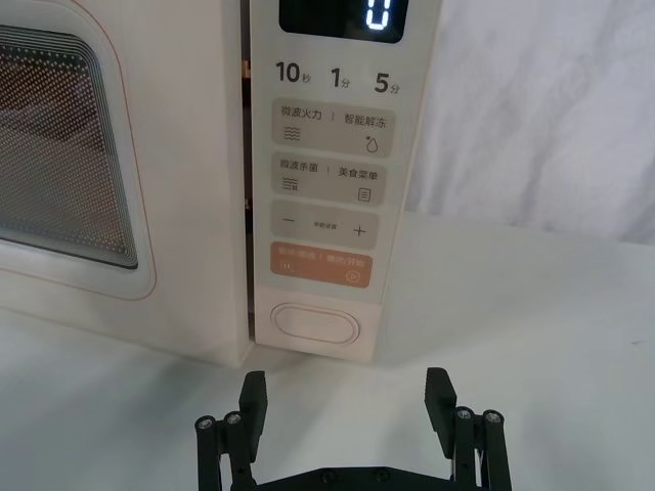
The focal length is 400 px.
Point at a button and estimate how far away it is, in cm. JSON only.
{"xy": [314, 323], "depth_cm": 26.1}
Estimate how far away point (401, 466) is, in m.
0.23
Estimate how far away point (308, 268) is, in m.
0.24
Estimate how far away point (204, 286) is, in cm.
25.0
